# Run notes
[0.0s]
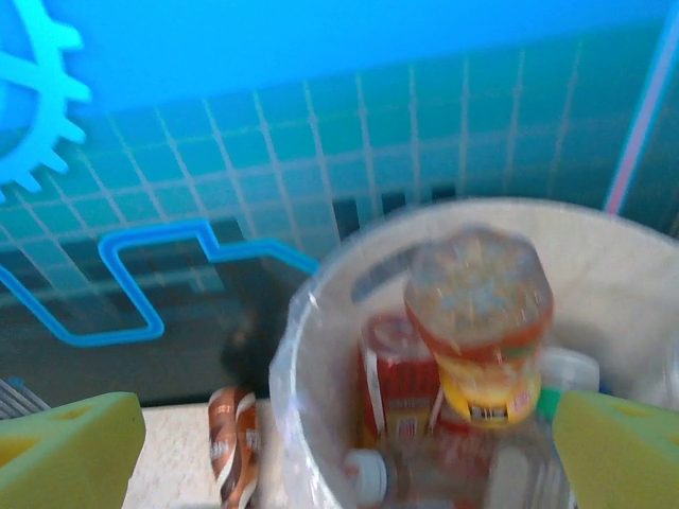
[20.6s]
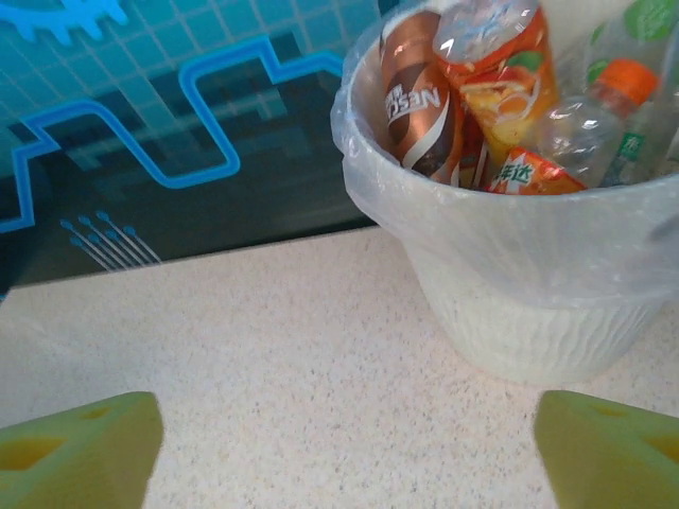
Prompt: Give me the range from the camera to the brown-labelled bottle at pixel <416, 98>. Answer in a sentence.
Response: From the lens, the brown-labelled bottle at pixel <416, 98> is about 28.4 centimetres away.

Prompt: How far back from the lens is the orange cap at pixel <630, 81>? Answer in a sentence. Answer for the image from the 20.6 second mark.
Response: The distance between the lens and the orange cap at pixel <630, 81> is 23.9 centimetres.

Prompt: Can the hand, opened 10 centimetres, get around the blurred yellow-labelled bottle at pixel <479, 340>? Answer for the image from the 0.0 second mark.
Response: Yes.

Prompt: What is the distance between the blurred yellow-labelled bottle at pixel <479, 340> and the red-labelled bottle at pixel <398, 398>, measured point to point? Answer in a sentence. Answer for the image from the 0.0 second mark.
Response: From the blurred yellow-labelled bottle at pixel <479, 340> to the red-labelled bottle at pixel <398, 398> it is 15.3 centimetres.

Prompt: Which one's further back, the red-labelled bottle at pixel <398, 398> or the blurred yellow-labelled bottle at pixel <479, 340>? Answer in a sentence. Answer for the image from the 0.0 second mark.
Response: Between the blurred yellow-labelled bottle at pixel <479, 340> and the red-labelled bottle at pixel <398, 398>, the one that lies farther from the camera is the red-labelled bottle.

